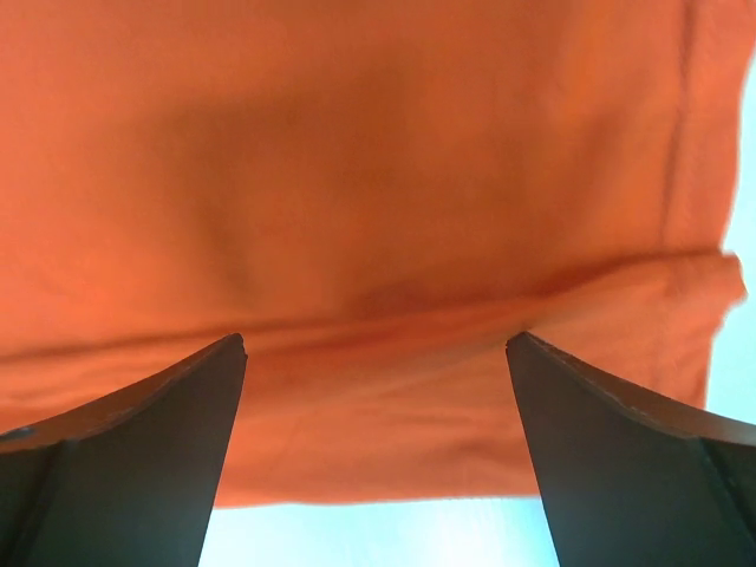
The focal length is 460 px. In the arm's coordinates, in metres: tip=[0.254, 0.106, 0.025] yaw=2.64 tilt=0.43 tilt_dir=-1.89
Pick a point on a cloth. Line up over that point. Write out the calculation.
Cloth: pixel (382, 188)
Going straight down, the gripper lands at: (379, 321)
Gap right in the picture: about 0.001 m
Gap up in the picture: about 0.047 m
Picture right, in the arm's axes = (cos(yaw), sin(yaw)) = (cos(2.64), sin(2.64)) = (-0.877, 0.481)
Picture up, in the arm's axes = (-sin(yaw), cos(yaw)) = (-0.481, -0.877)
Move = gap right * picture right + gap up * picture up = 0.001 * (-0.877, 0.481) + 0.047 * (-0.481, -0.877) = (-0.023, -0.041) m
Goal = tip + move = (0.254, 0.106) + (-0.023, -0.041) = (0.231, 0.065) m
Length of the move = sqrt((-0.023)^2 + (-0.041)^2) = 0.047 m
Lined up before moving (within 0.02 m)? 0.047 >= 0.02, so no
